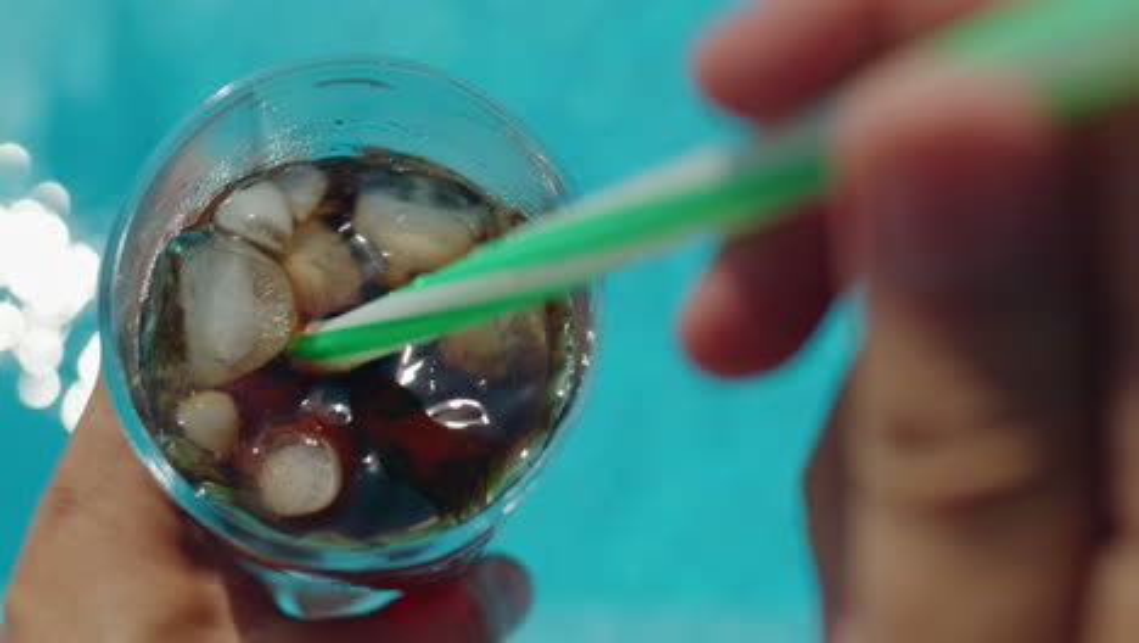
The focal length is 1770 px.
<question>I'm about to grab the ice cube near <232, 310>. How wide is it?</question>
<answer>22mm</answer>
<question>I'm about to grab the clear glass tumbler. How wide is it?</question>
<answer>83mm</answer>
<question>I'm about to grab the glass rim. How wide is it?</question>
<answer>79mm</answer>
